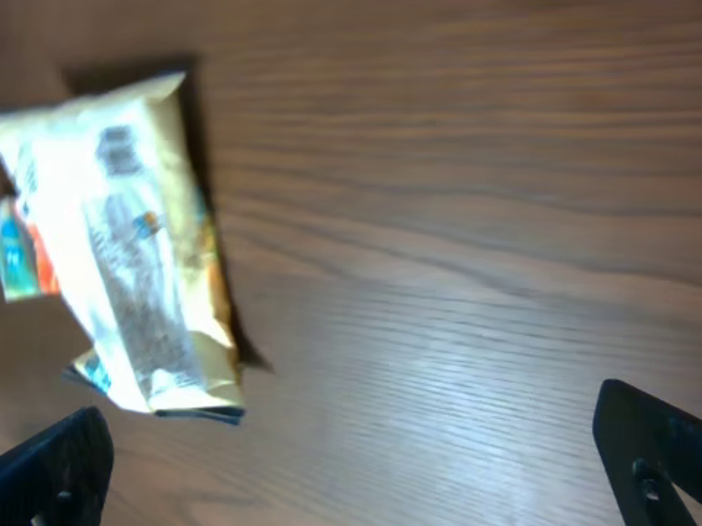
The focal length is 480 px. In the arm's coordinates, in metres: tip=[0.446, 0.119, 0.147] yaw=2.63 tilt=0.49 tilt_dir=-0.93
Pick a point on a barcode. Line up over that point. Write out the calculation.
Barcode: pixel (116, 152)
Where the gripper would land: (478, 265)
Gap right in the image ≈ -0.182 m
Gap up in the image ≈ 0.053 m
Image right, in the arm's axes = (cos(yaw), sin(yaw)) = (cos(2.63), sin(2.63)) = (-0.872, 0.490)
Image up, in the arm's axes = (-sin(yaw), cos(yaw)) = (-0.490, -0.872)
Move = gap right × image right + gap up × image up = -0.182 × (-0.872, 0.490) + 0.053 × (-0.490, -0.872) = (0.133, -0.135) m
Goal = tip + move = (0.446, 0.119) + (0.133, -0.135) = (0.579, -0.016) m
Length of the move = √(0.133² + (-0.135)²) = 0.190 m
Lined up already (within 0.02 m)? 0.190 ≥ 0.02, so no
